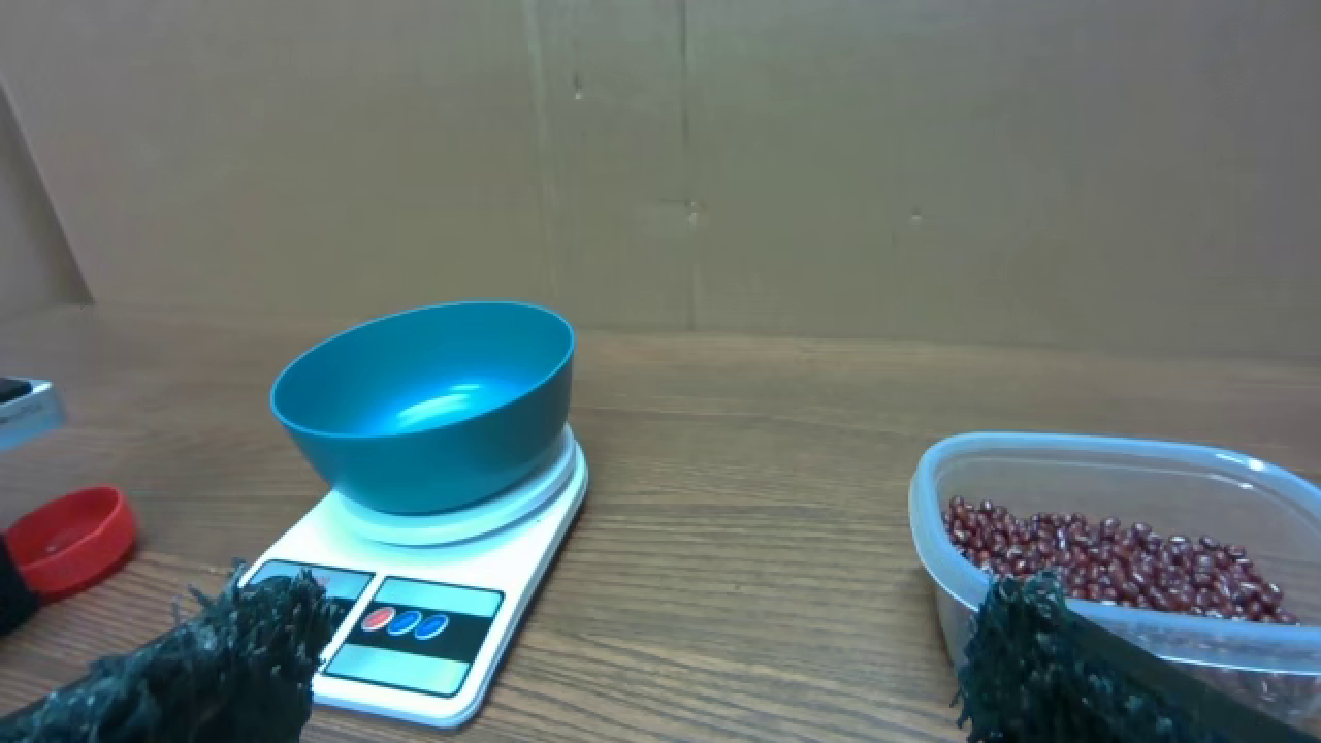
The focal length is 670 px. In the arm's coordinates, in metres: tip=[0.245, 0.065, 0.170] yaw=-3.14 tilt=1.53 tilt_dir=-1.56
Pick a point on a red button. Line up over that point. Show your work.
Red button: pixel (382, 616)
Spot straight below the gripper: below the picture
Offset right in the picture: about -0.143 m
Offset up in the picture: about 0.161 m
Picture right, in the arm's axes = (cos(yaw), sin(yaw)) = (cos(-3.14), sin(-3.14)) = (-1.000, -0.002)
Picture up, in the arm's axes = (-sin(yaw), cos(yaw)) = (0.002, -1.000)
Move = offset right * picture right + offset up * picture up = -0.143 * (-1.000, -0.002) + 0.161 * (0.002, -1.000) = (0.143, -0.161) m
New position = tip + move = (0.245, 0.065) + (0.143, -0.161) = (0.388, -0.096) m
Distance to move = sqrt(0.143^2 + (-0.161)^2) = 0.215 m
Already lined up (within 0.02 m)? 0.215 >= 0.02, so no
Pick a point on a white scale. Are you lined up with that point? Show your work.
White scale: pixel (438, 576)
Spot straight below the gripper: below the picture
Offset right in the picture: about -0.122 m
Offset up in the picture: about 0.183 m
Picture right, in the arm's axes = (cos(yaw), sin(yaw)) = (cos(-3.14), sin(-3.14)) = (-1.000, -0.002)
Picture up, in the arm's axes = (-sin(yaw), cos(yaw)) = (0.002, -1.000)
Move = offset right * picture right + offset up * picture up = -0.122 * (-1.000, -0.002) + 0.183 * (0.002, -1.000) = (0.122, -0.183) m
New position = tip + move = (0.245, 0.065) + (0.122, -0.183) = (0.367, -0.118) m
Distance to move = sqrt(0.122^2 + (-0.183)^2) = 0.220 m
Lined up (within 0.02 m)? 0.220 >= 0.02, so no
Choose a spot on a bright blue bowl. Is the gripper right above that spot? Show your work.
Bright blue bowl: pixel (420, 403)
Spot straight below the gripper: below the picture
Offset right in the picture: about -0.170 m
Offset up in the picture: about 0.321 m
Picture right, in the arm's axes = (cos(yaw), sin(yaw)) = (cos(-3.14), sin(-3.14)) = (-1.000, -0.002)
Picture up, in the arm's axes = (-sin(yaw), cos(yaw)) = (0.002, -1.000)
Move = offset right * picture right + offset up * picture up = -0.170 * (-1.000, -0.002) + 0.321 * (0.002, -1.000) = (0.171, -0.321) m
New position = tip + move = (0.245, 0.065) + (0.171, -0.321) = (0.416, -0.256) m
Distance to move = sqrt(0.171^2 + (-0.321)^2) = 0.364 m
Lined up (within 0.02 m)? 0.364 >= 0.02, so no
